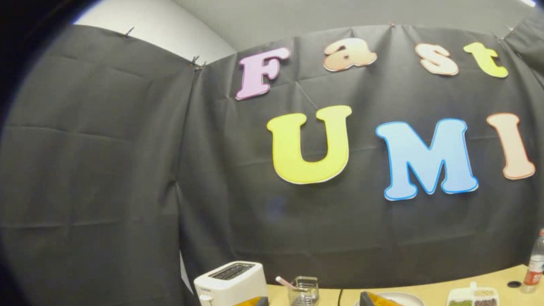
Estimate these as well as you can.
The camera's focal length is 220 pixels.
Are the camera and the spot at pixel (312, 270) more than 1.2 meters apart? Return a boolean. False
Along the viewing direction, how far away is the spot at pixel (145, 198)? I'd estimate 0.854 meters.
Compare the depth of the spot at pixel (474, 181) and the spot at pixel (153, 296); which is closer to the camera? It looks like the spot at pixel (474, 181) is nearer.
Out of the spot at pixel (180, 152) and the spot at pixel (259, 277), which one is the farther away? My answer is the spot at pixel (180, 152).
